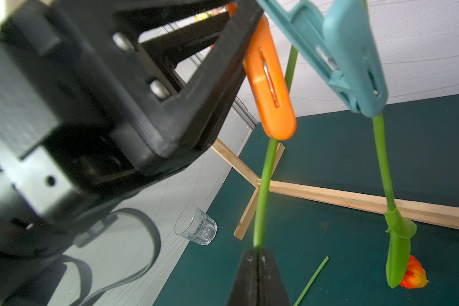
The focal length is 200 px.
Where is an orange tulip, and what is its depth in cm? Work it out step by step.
Pixel: (415, 276)
Edges: (412, 288), (420, 264)
Size in the image = √((420 − 412)² + (288 − 264)²) = 25 px
Real size ≈ 3.3 cm
Depth = focal length × real size / size in the image = 200 × 3.3 / 25 = 26.4 cm
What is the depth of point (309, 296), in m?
0.33
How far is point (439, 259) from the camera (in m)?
0.27
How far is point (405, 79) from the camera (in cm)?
44.3
